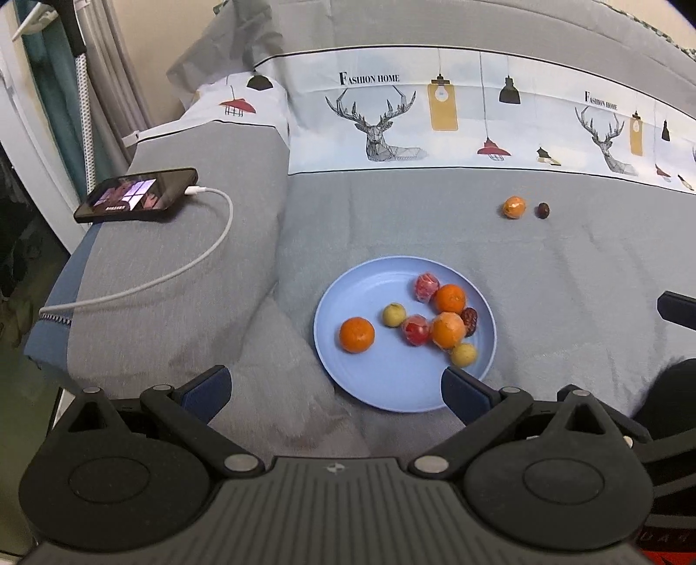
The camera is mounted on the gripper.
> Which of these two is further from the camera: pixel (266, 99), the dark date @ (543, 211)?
pixel (266, 99)
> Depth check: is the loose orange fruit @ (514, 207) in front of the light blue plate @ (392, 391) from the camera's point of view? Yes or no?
no
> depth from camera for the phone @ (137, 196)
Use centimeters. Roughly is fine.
29 cm
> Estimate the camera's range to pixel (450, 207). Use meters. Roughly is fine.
0.49 m
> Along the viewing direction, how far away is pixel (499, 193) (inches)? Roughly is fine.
20 in
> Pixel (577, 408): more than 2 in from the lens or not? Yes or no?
yes
